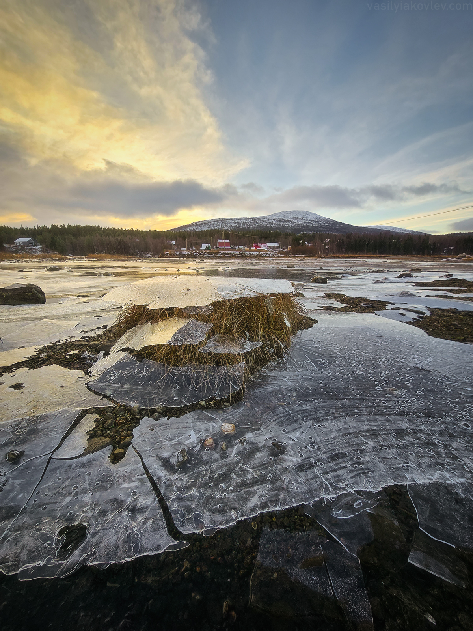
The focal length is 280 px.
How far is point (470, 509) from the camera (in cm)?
64.9
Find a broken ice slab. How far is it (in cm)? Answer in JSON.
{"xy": [192, 291], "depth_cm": 134.2}
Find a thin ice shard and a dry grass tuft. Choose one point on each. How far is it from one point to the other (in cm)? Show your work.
Thin ice shard: at (166, 383), depth ≈ 103.0 cm
Dry grass tuft: at (229, 323), depth ≈ 123.6 cm
Offset across the image ≈ 30.8 cm
Depth offset = 123.6 - 103.0 = 20.6 cm
Distance = √(offset across the image² + depth offset²) = √(30.8² + 20.6²) = 37.1 cm
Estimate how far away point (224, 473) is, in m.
0.720
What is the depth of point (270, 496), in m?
0.676
